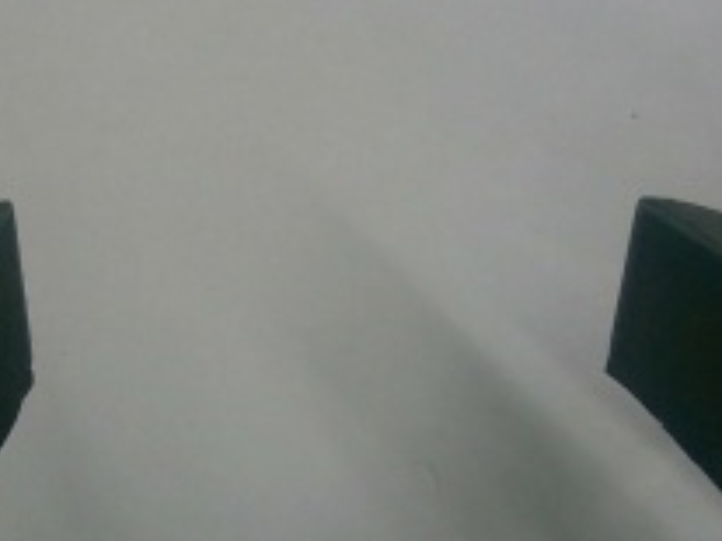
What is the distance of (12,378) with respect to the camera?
3.58 inches

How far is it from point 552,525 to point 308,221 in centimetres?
7.8

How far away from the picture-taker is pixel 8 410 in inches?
3.55

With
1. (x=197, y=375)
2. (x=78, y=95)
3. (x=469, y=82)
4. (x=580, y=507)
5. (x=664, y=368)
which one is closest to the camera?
(x=664, y=368)

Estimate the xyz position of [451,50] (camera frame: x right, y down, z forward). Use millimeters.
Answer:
(21, -53, 185)

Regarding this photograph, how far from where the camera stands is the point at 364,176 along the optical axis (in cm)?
17.2

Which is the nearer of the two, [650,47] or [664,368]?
[664,368]

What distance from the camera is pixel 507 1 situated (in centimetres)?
18.8

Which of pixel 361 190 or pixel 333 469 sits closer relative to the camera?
pixel 333 469

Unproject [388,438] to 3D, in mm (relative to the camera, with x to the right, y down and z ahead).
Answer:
(5, 31, 144)

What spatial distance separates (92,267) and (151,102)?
4.9 centimetres

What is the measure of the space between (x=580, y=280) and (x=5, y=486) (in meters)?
0.12

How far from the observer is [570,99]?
6.76 inches

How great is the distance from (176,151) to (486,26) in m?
0.08

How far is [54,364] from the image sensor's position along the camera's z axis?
6.47 inches

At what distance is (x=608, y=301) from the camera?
5.87 inches

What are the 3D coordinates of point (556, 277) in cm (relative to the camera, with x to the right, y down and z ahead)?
(3.7, 0.1, 15.3)

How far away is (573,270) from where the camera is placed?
15.3 centimetres

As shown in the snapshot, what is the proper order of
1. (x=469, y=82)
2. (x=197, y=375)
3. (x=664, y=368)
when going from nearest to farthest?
(x=664, y=368)
(x=197, y=375)
(x=469, y=82)

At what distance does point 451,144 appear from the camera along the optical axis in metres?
0.17

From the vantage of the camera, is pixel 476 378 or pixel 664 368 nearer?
pixel 664 368

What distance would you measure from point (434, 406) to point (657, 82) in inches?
3.38

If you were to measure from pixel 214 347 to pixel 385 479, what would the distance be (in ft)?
0.15
